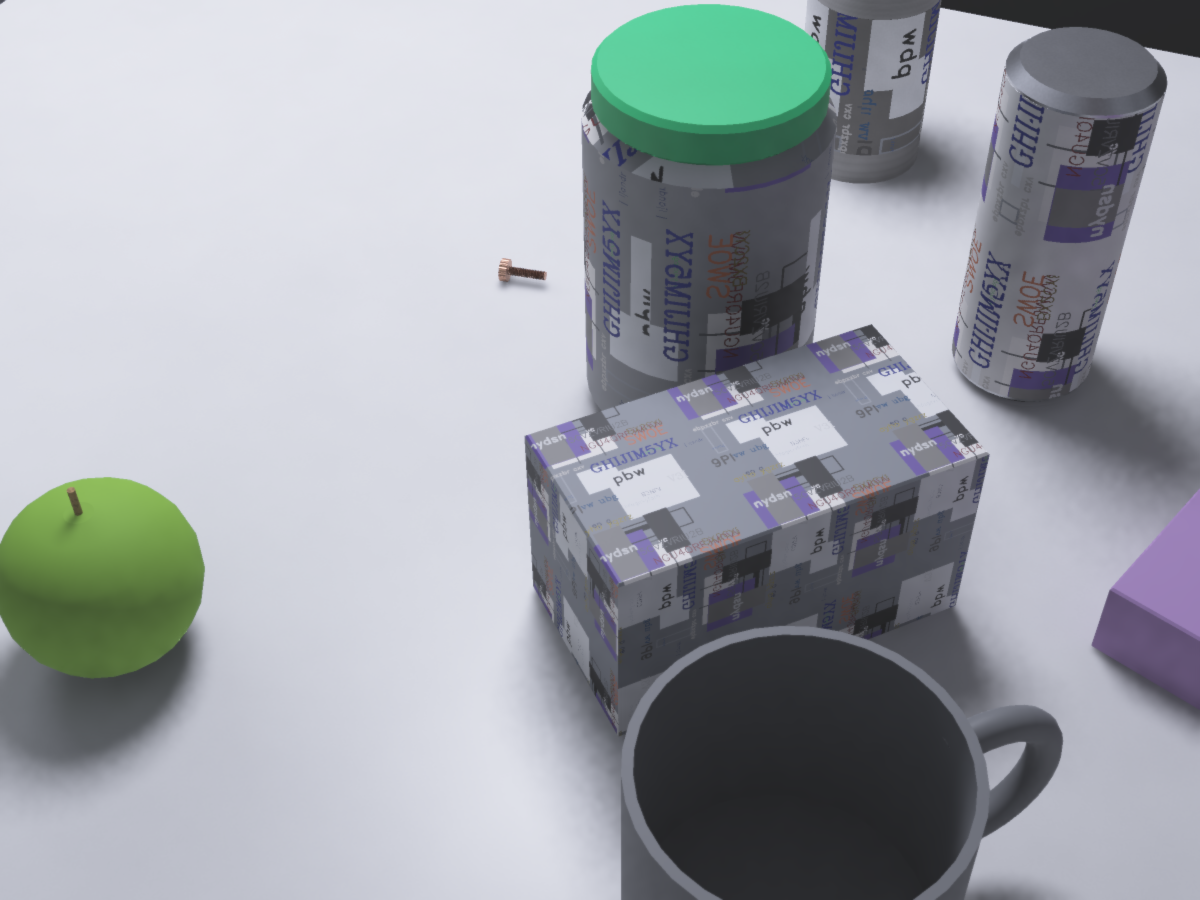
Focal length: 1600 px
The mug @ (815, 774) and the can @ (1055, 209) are 8.4 inches apart.
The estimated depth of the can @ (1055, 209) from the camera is 21.5 inches.
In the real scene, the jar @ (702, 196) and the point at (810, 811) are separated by 7.6 inches, point to point.
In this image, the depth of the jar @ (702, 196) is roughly 20.0 inches.
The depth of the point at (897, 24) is 26.0 inches.
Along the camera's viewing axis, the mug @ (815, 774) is 18.6 inches out.
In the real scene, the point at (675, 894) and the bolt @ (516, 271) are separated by 13.3 inches, point to point.
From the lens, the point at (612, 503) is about 18.7 inches away.
